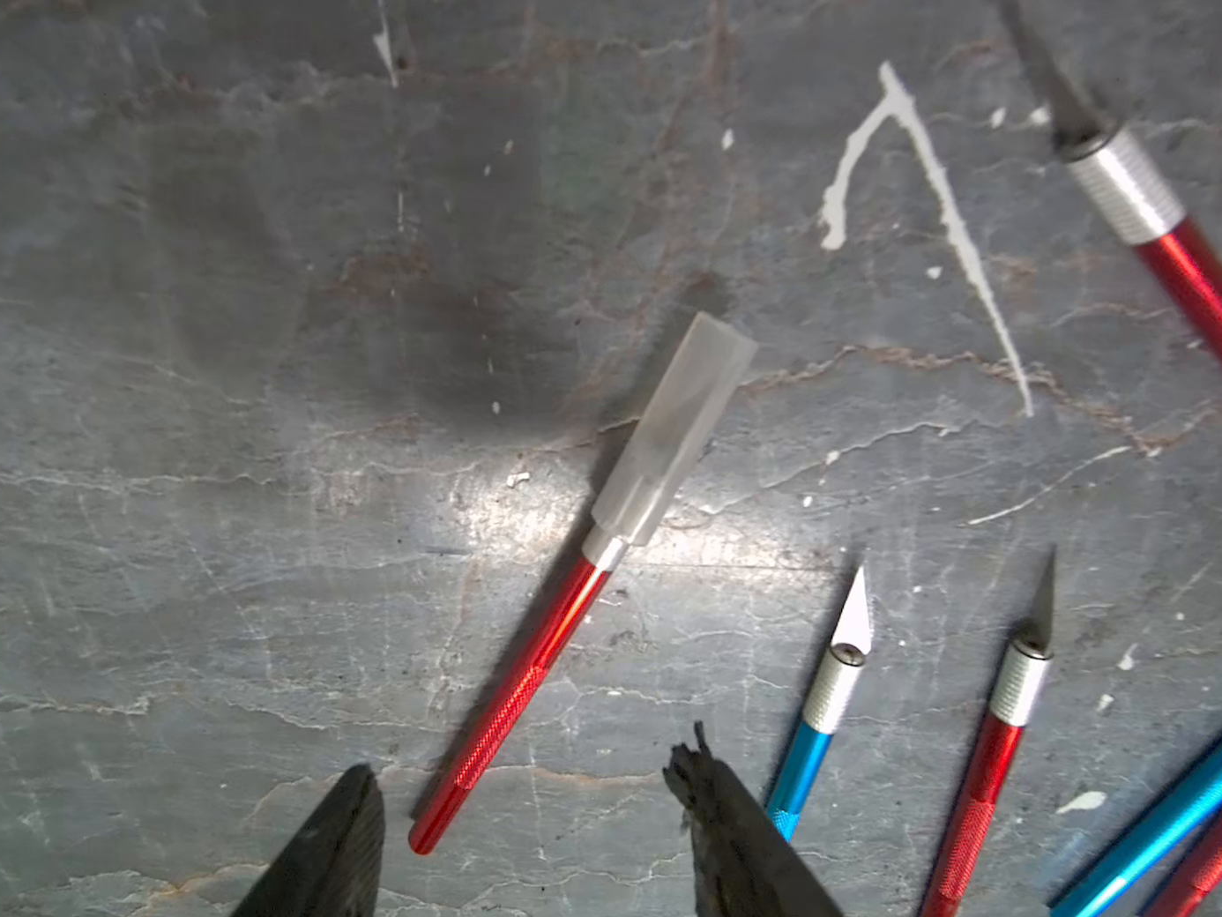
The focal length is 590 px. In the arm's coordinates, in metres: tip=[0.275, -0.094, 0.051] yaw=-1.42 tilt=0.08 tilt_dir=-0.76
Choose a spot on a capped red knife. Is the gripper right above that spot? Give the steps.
Capped red knife: pixel (517, 688)
Where the gripper would land: (526, 657)
Gap right in the picture ≈ -0.002 m
Gap up in the picture ≈ -0.008 m
Picture right, in the arm's axes = (cos(yaw), sin(yaw)) = (cos(-1.42), sin(-1.42)) = (0.150, -0.989)
Picture up, in the arm's axes = (-sin(yaw), cos(yaw)) = (0.989, 0.150)
Move = gap right × picture right + gap up × picture up = -0.002 × (0.150, -0.989) + (-0.008) × (0.989, 0.150) = (-0.008, 0.001) m
Goal = tip + move = (0.275, -0.094) + (-0.008, 0.001) = (0.267, -0.093) m
Distance to move = √((-0.008)² + 0.001²) = 0.008 m
Lined up (within 0.02 m)? 0.008 < 0.02, so yes
